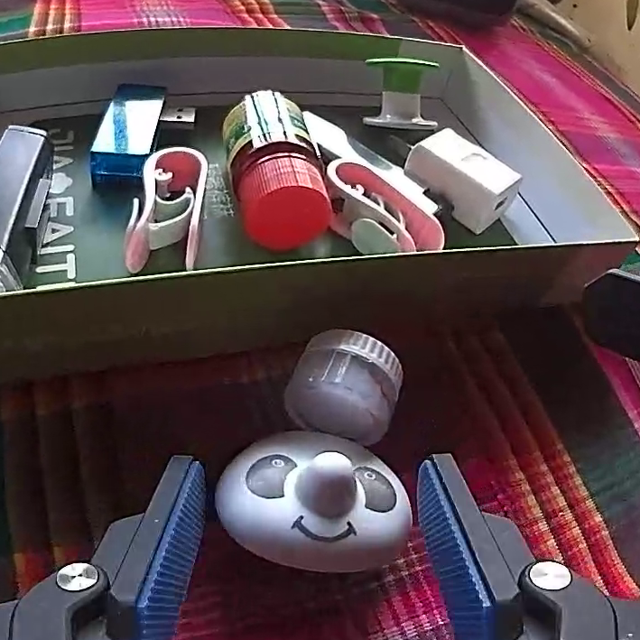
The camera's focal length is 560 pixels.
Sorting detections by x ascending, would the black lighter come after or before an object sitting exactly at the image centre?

Before

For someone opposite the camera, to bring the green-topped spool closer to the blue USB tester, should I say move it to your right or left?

Right

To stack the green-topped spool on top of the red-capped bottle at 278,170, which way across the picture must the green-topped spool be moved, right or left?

Left

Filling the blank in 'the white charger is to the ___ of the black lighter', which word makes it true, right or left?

Right

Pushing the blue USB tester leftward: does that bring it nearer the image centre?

No

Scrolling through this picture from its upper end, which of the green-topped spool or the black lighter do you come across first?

The green-topped spool

